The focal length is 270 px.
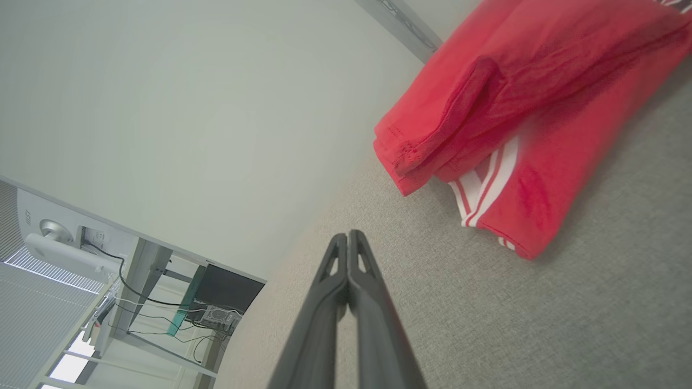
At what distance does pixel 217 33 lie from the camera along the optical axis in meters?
0.615

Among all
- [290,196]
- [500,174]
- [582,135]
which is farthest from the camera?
[290,196]

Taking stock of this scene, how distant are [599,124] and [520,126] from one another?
0.043m

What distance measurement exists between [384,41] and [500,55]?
62.2cm

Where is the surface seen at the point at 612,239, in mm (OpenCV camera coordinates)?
(136, 12, 130)

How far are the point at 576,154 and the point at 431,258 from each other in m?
0.116

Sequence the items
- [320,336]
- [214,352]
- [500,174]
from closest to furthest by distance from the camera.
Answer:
[320,336]
[500,174]
[214,352]

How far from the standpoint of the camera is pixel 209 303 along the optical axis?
1362mm

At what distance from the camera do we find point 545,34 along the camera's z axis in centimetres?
12.8

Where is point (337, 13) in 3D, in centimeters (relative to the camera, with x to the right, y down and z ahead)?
(-1.8, -47.7, 61.4)

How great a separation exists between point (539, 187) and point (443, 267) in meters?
0.086

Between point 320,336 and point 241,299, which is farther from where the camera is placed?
point 241,299

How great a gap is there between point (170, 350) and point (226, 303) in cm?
55.4

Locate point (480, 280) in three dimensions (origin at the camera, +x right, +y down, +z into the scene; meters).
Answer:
(0.091, 0.043, 0.178)

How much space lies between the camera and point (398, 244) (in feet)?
0.845

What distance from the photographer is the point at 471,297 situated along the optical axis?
0.179 metres

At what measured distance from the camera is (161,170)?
777mm

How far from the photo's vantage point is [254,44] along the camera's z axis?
0.638 m

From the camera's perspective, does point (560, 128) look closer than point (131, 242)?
Yes

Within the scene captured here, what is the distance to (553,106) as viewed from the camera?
6.28 inches

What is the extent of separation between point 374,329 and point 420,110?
0.180m

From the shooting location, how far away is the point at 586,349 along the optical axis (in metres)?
0.122
